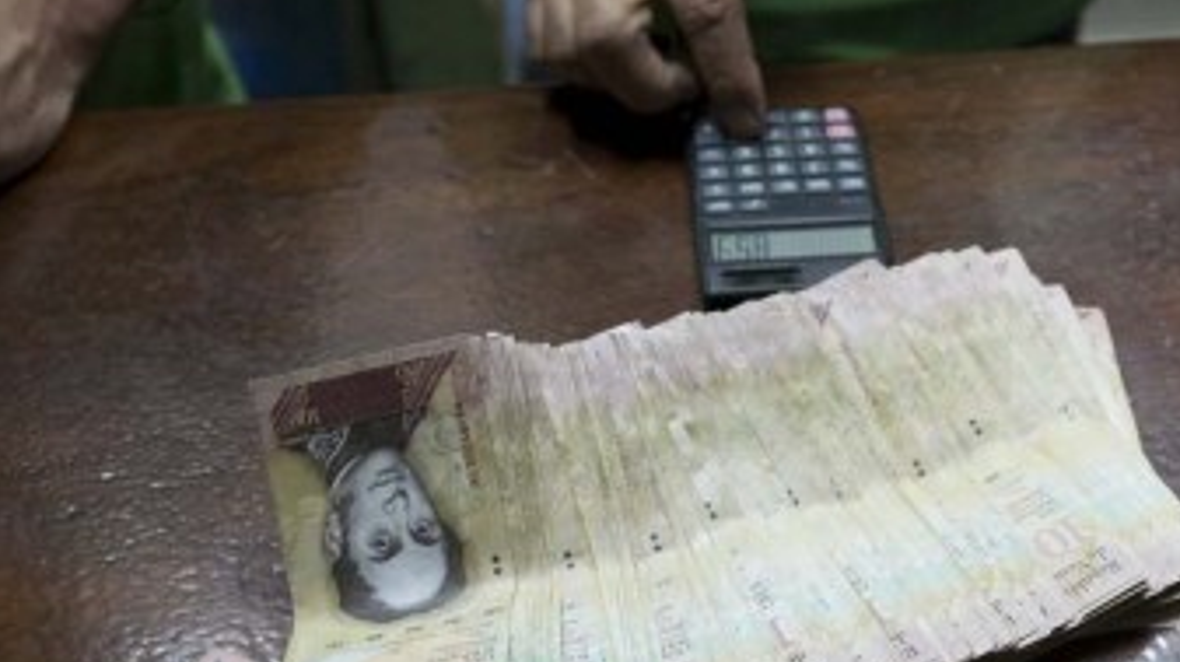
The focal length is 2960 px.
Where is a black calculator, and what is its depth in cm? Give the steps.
Pixel: (782, 204)
Endpoints: (698, 271), (863, 141)
Apparent size = √((863 − 698)² + (271 − 141)²) = 210 px
Actual size ≈ 6.8 cm
Distance = focal length × actual size ÷ apparent size = 2960 × 6.8 ÷ 210 = 95.8 cm
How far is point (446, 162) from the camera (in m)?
1.000
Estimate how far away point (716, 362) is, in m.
0.892
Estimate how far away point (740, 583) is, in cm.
83.5
